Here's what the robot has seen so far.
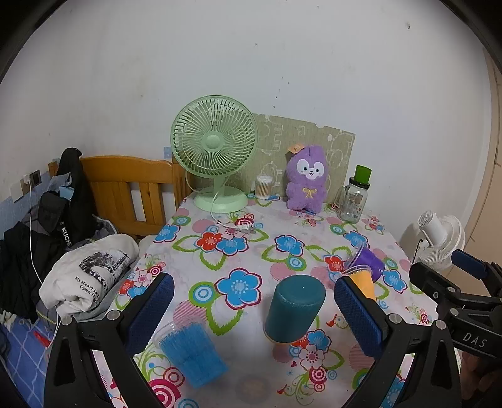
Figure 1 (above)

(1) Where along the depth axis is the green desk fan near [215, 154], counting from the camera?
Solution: 43.0 cm
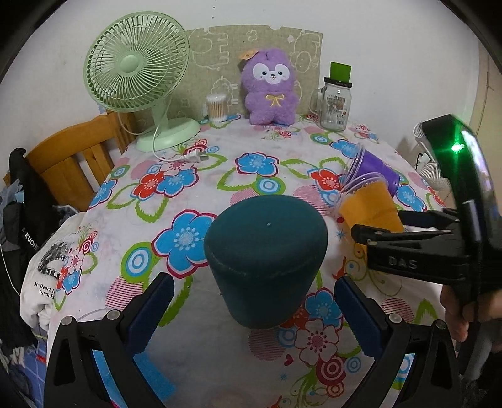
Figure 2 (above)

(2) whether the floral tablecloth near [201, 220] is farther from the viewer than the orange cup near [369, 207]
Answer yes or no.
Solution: Yes
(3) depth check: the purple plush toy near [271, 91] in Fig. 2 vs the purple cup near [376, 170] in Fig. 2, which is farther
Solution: The purple plush toy
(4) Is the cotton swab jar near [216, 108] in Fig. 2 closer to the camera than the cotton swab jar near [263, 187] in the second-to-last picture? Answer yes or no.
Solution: Yes
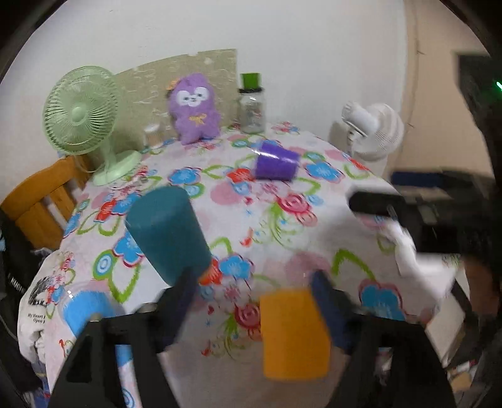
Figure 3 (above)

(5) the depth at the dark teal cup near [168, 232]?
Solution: 14.4 cm
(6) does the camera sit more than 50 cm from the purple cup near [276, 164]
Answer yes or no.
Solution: No
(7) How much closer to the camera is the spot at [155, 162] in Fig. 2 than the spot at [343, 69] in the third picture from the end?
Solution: 11.5 cm
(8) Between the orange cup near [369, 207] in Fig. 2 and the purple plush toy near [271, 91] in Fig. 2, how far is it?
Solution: 36.5 cm
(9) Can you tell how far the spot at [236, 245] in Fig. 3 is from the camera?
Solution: 24.5 cm
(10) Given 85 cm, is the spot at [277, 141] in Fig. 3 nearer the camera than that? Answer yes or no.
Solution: Yes
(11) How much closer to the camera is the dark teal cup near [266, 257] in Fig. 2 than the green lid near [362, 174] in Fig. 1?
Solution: 42.8 cm
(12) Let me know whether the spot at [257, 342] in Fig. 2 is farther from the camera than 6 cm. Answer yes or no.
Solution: Yes
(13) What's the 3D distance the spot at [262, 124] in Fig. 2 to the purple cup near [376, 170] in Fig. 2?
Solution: 31.5 cm
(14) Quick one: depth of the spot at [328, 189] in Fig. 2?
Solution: 26.9 cm
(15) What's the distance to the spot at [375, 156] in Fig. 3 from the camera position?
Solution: 64.2 cm
